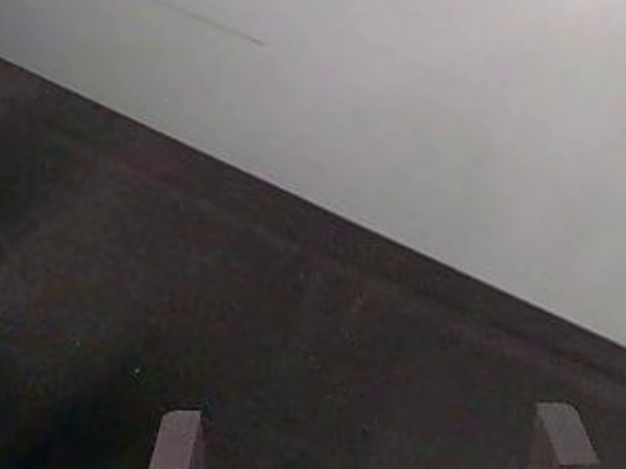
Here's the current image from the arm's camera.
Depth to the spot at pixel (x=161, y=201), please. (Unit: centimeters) 53.3 centimeters
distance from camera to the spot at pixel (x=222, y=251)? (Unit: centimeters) 52.0 centimeters
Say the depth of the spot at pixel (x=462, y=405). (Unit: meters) 0.497 meters
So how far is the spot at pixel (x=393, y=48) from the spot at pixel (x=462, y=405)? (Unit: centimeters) 31.9 centimeters
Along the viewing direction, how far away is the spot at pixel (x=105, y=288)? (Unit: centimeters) 47.5 centimeters
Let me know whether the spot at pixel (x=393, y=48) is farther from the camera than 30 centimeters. Yes
